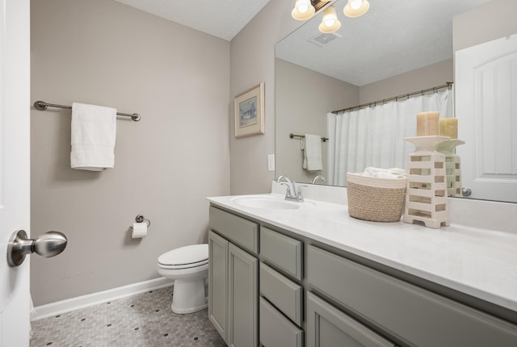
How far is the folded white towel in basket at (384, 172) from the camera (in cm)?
95.2
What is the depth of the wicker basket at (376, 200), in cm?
87.5
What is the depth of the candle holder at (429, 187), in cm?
83.1
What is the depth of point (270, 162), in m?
1.87
